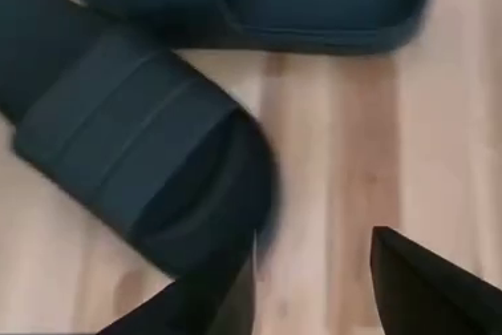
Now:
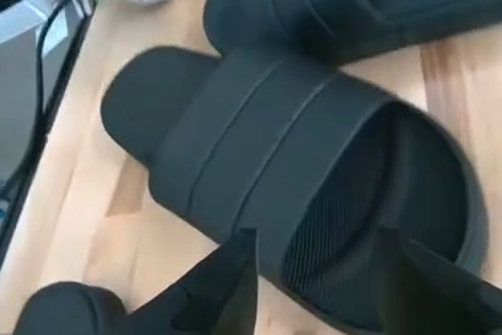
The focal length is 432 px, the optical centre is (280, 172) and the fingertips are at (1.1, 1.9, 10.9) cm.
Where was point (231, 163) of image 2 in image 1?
[101, 139]
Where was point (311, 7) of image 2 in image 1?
[181, 1]
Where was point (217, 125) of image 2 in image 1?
[89, 102]
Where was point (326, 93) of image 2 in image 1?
[186, 93]
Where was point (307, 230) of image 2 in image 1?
[156, 198]
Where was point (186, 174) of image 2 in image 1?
[56, 137]
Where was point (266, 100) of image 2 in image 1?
[136, 90]
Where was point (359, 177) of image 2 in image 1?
[198, 158]
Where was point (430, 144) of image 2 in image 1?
[254, 144]
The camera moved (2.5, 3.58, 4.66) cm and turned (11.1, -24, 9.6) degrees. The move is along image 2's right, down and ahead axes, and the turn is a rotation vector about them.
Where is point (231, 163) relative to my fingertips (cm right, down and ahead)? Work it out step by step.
Same point in image 1: (101, 139)
Lens distortion: small
With the camera's turn undone = (101, 139) rotated by (-11.1, 24, -9.6) degrees = (294, 237)
Disparity in y = 237 − 163 = 74 px
Pixels from centre = 237 − 172 = 65 px
Depth = (focal length × move down − pixels from centre × move ahead) ÷ disparity = (432 × 3.58 − 65 × 4.66) ÷ 74 = (1546.56 − 302.9) ÷ 74 = 1243.66 ÷ 74 = 16.8 cm
Right of the camera = (x − centre x) × depth ÷ focal length = (231 − 280) × 16.8 ÷ 432 = -1.9 cm
Down from the camera = (y − centre y) × depth ÷ focal length = (163 − 172) × 16.8 ÷ 432 = -0.4 cm
Offset = (right, down, depth) − fingertips = (-1.9, -0.4, 16.8) − (1.1, 1.9, 10.9) = (-3.0, -2.3, 5.9) cm
Would the fingertips close on that exact spot? no
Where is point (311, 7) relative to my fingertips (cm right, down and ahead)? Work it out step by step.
Same point in image 1: (181, 1)
Lens distortion: small
With the camera's turn undone = (181, 1) rotated by (-11.1, 24, -9.6) degrees = (346, 97)
Disparity in y = 97 − 7 = 90 px
Pixels from centre = 97 − 172 = -75 px
Depth = (focal length × move down − pixels from centre × move ahead) ÷ disparity = (432 × 3.58 − (-75) × 4.66) ÷ 90 = (1546.56 − (-349.5)) ÷ 90 = 1896.06 ÷ 90 = 21.1 cm
Right of the camera = (x − centre x) × depth ÷ focal length = (311 − 280) × 21.1 ÷ 432 = 1.5 cm
Down from the camera = (y − centre y) × depth ÷ focal length = (7 − 172) × 21.1 ÷ 432 = -8.1 cm
Offset = (right, down, depth) − fingertips = (1.5, -8.1, 21.1) − (1.1, 1.9, 10.9) = (0.4, -10.0, 10.2) cm
Would the fingertips close on that exact spot? no
